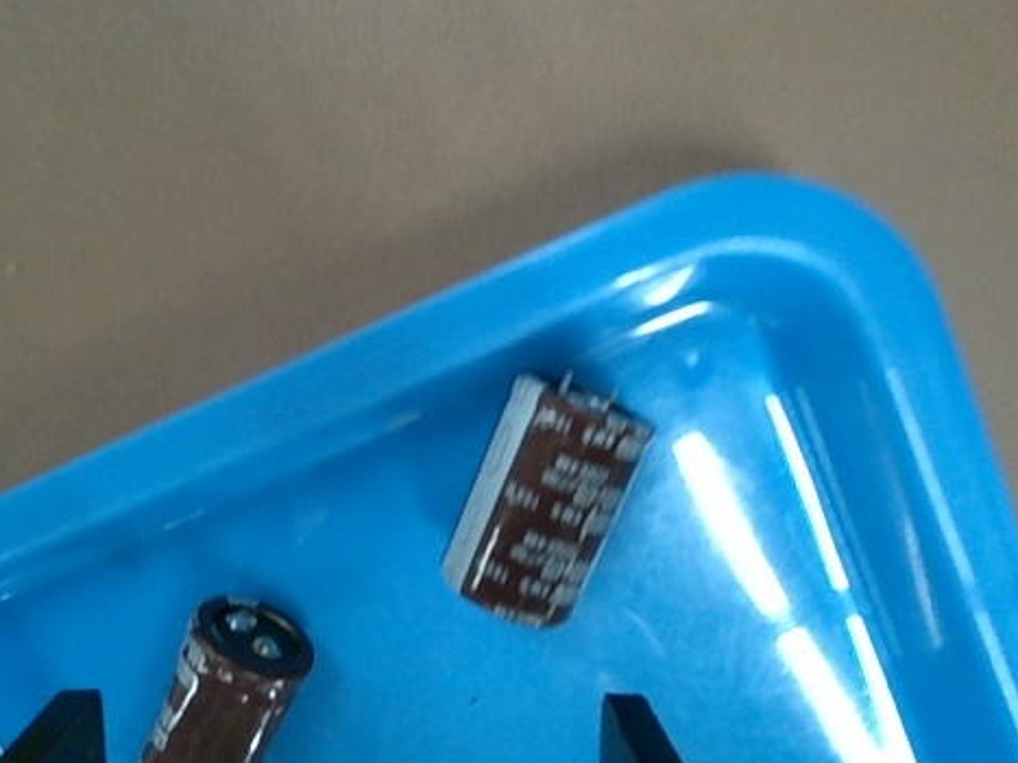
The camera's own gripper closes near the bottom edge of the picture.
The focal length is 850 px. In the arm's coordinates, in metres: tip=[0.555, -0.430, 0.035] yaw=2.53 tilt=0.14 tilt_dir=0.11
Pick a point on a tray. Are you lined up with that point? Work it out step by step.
Tray: pixel (356, 539)
Going straight down, the gripper lands at: (380, 649)
Gap right in the picture: about -0.005 m
Gap up in the picture: about 0.027 m
Picture right, in the arm's axes = (cos(yaw), sin(yaw)) = (cos(2.53), sin(2.53)) = (-0.819, 0.574)
Picture up, in the arm's axes = (-sin(yaw), cos(yaw)) = (-0.574, -0.819)
Move = gap right * picture right + gap up * picture up = -0.005 * (-0.819, 0.574) + 0.027 * (-0.574, -0.819) = (-0.011, -0.025) m
Goal = tip + move = (0.555, -0.430) + (-0.011, -0.025) = (0.544, -0.455) m
Distance to move = sqrt((-0.011)^2 + (-0.025)^2) = 0.027 m
Lined up (within 0.02 m)? 0.027 >= 0.02, so no
